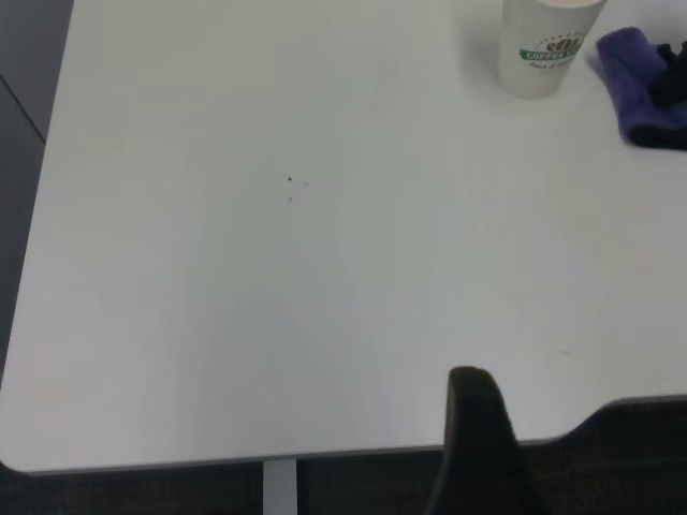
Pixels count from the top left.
<question>So how far away from us is pixel (159, 418) in this picture?</question>
<answer>approx. 19.2 inches</answer>
<question>From the camera, how far is pixel (43, 484)?</question>
<answer>approx. 53.6 inches</answer>
<question>Pixel (364, 382) and pixel (317, 39): which is further from the camera?</question>
<answer>pixel (317, 39)</answer>
<question>depth from camera for pixel (185, 151)</question>
<answer>approx. 23.3 inches</answer>
